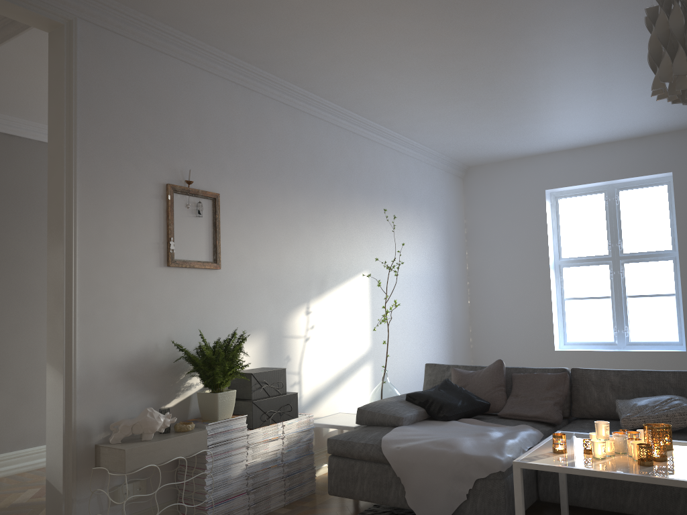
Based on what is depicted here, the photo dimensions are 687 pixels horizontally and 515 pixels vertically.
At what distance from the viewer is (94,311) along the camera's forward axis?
2935 millimetres

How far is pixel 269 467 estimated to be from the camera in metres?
3.52

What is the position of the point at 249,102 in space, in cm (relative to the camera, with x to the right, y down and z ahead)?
(-63, -110, 398)

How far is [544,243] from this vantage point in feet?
20.9

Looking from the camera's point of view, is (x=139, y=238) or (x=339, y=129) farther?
(x=339, y=129)

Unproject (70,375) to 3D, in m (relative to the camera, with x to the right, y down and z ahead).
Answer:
(-1.29, 0.51, 2.80)

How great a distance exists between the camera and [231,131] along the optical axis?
12.5 ft

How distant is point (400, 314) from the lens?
5.48 metres

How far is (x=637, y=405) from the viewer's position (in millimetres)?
3368

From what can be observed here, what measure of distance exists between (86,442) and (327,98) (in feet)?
9.58

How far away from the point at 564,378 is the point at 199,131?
9.22 feet

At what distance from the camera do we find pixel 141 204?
3.21m

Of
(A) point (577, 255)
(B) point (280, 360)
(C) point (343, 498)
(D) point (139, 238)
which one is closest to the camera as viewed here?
(D) point (139, 238)

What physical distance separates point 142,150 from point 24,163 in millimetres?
2214

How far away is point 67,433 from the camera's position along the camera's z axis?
9.12ft

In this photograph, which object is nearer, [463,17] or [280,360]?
[463,17]

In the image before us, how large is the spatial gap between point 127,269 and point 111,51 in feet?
3.76

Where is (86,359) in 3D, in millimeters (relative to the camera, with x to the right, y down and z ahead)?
(-1246, 447, 2881)

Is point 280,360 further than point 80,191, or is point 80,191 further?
point 280,360

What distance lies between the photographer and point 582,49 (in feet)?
12.5

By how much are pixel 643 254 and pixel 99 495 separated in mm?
5399

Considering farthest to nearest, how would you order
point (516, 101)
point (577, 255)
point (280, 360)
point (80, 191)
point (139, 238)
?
point (577, 255), point (516, 101), point (280, 360), point (139, 238), point (80, 191)

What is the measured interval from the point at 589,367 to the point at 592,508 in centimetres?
319
